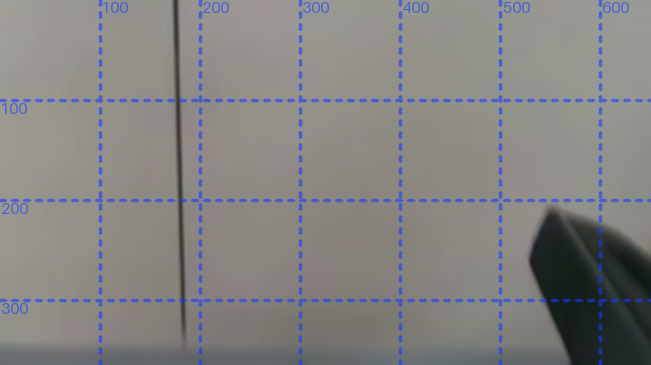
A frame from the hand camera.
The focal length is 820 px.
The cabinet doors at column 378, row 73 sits 537 millimeters from the camera.
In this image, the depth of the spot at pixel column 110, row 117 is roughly 527 millimeters.
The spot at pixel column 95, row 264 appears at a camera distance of 616 millimeters.
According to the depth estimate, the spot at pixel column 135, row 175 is 563 millimeters from the camera.
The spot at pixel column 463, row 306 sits 713 millimeters from the camera.
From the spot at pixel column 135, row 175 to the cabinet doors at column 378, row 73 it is 177 millimeters.
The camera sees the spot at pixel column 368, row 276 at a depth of 670 millimeters.
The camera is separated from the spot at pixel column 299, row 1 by 494 millimeters.
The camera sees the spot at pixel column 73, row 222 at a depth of 582 millimeters.
